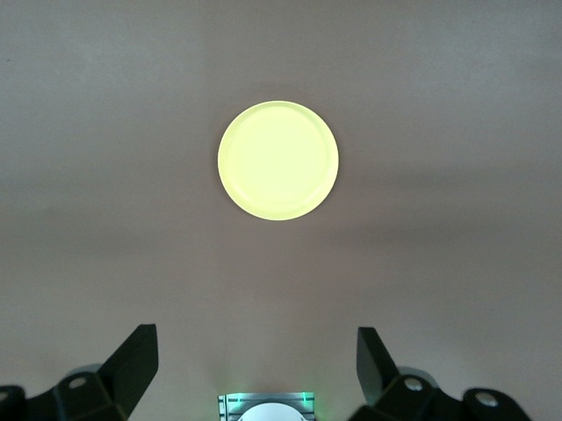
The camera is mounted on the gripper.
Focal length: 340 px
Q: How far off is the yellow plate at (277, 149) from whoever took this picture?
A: 532 millimetres
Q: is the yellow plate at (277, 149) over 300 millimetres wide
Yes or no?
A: no
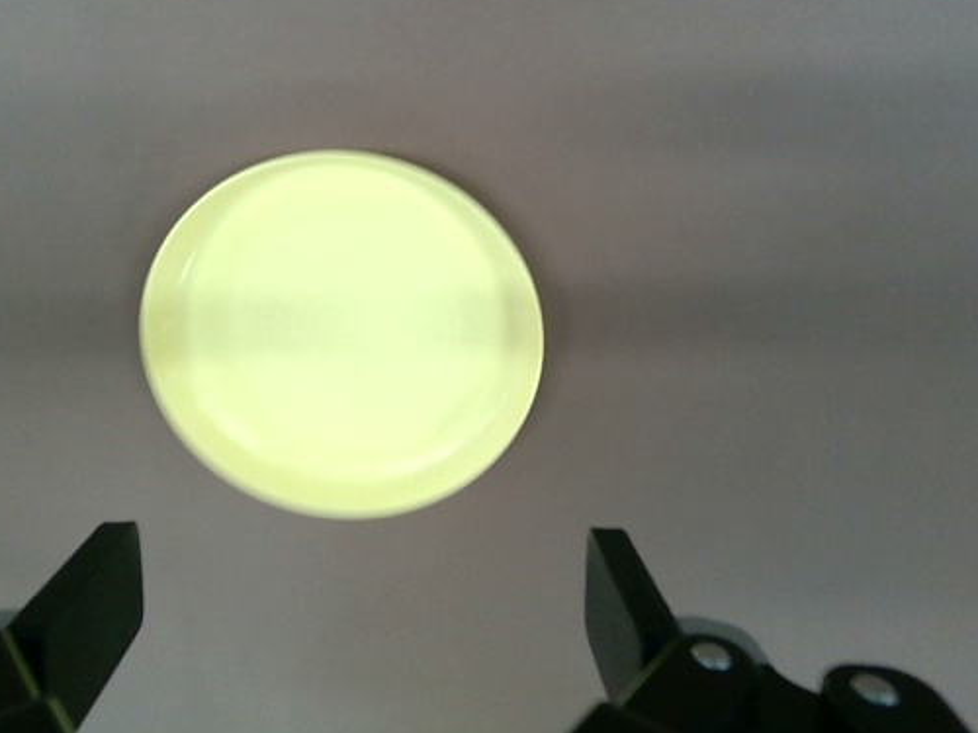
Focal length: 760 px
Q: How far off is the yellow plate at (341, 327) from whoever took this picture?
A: 361 millimetres
